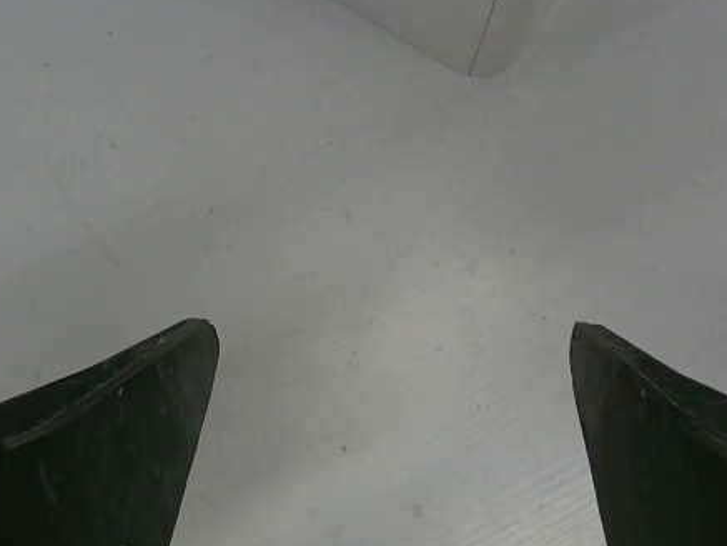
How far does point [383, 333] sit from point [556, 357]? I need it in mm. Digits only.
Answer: 89
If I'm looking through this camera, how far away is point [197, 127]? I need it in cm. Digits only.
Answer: 35
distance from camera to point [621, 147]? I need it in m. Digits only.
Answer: 0.36
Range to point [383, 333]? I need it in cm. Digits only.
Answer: 33
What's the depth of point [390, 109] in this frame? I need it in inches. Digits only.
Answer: 14
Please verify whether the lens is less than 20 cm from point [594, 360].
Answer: yes
